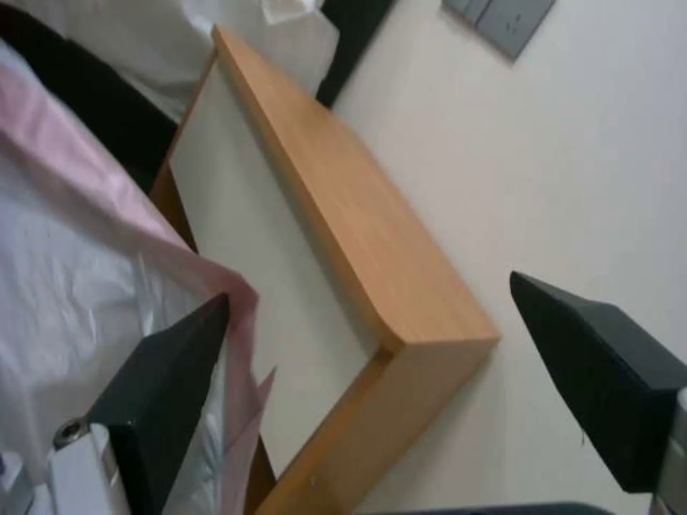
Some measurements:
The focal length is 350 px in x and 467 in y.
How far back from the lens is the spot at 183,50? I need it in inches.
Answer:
19.1 inches or so.
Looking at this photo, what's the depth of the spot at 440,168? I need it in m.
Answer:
0.598 meters or so.
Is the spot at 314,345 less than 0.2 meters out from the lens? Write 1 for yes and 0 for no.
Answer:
0
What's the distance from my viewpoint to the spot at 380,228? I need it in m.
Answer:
I'd say 0.389 meters.
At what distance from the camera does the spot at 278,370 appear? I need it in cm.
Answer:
32.6 centimeters, roughly.
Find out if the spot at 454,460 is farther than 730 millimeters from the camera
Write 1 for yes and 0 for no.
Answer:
0
